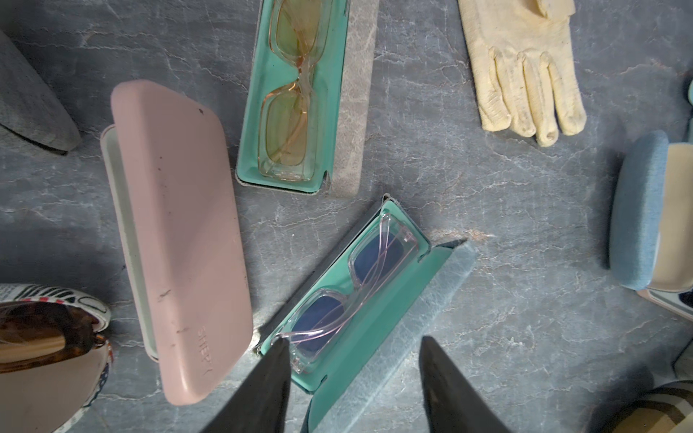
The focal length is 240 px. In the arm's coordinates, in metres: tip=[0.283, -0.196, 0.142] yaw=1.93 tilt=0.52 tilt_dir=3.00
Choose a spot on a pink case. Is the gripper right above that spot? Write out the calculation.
Pink case: pixel (171, 141)
Spot straight below the gripper: (310, 270)
Offset right in the image ~ -0.081 m
Offset up in the image ~ 0.085 m
Image right, in the arm's axes = (cos(yaw), sin(yaw)) = (cos(1.93), sin(1.93)) = (-0.352, 0.936)
Image up, in the arm's axes = (-sin(yaw), cos(yaw)) = (-0.936, -0.352)
Move = offset right * image right + offset up * image up = -0.081 * (-0.352, 0.936) + 0.085 * (-0.936, -0.352) = (-0.051, -0.106) m
Goal = tip + move = (0.283, -0.196) + (-0.051, -0.106) = (0.232, -0.302) m
Distance to move = sqrt((-0.051)**2 + (-0.106)**2) = 0.118 m
Lined up (within 0.02 m)? 0.118 >= 0.02, so no
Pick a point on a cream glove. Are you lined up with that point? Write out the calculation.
Cream glove: pixel (516, 32)
Spot straight below the gripper: (310, 270)
Offset right in the image ~ 0.207 m
Offset up in the image ~ 0.220 m
Image right, in the arm's axes = (cos(yaw), sin(yaw)) = (cos(1.93), sin(1.93)) = (-0.352, 0.936)
Image up, in the arm's axes = (-sin(yaw), cos(yaw)) = (-0.936, -0.352)
Move = offset right * image right + offset up * image up = 0.207 * (-0.352, 0.936) + 0.220 * (-0.936, -0.352) = (-0.279, 0.116) m
Goal = tip + move = (0.283, -0.196) + (-0.279, 0.116) = (0.004, -0.080) m
Distance to move = sqrt((-0.279)**2 + 0.116**2) = 0.302 m
Lined up (within 0.02 m)? 0.302 >= 0.02, so no
